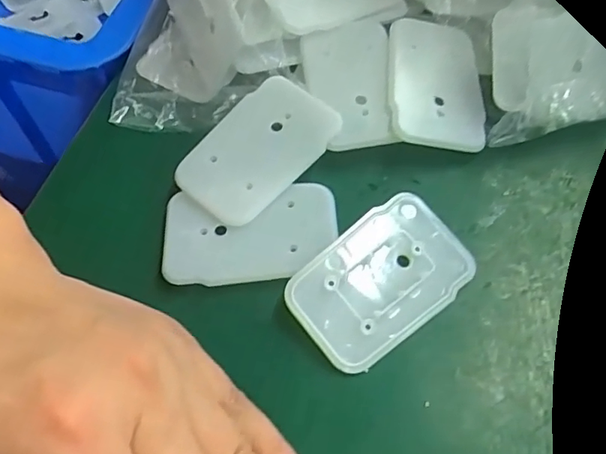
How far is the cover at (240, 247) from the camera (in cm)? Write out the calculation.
Edges: (162, 246), (338, 233)
Actual size ≈ 7.0 cm
Size in the image = √((338 − 162)² + (246 − 233)²) = 176 px
Focal length ≈ 530 px
Depth = focal length × actual size / size in the image = 530 × 7.0 / 176 = 21.1 cm
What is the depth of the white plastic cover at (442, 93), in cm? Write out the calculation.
Edges: (436, 23), (436, 147)
Actual size ≈ 5.4 cm
Size in the image = 147 − 23 = 124 px
Depth = focal length × actual size / size in the image = 530 × 5.4 / 124 = 23.1 cm
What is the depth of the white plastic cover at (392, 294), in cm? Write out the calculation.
Edges: (314, 342), (449, 228)
Actual size ≈ 6.6 cm
Size in the image = √((449 − 314)² + (342 − 228)²) = 177 px
Depth = focal length × actual size / size in the image = 530 × 6.6 / 177 = 19.8 cm
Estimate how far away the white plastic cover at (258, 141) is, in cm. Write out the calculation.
Edges: (313, 96), (203, 207)
Actual size ≈ 6.5 cm
Size in the image = √((313 − 203)² + (207 − 96)²) = 156 px
Depth = focal length × actual size / size in the image = 530 × 6.5 / 156 = 22.1 cm
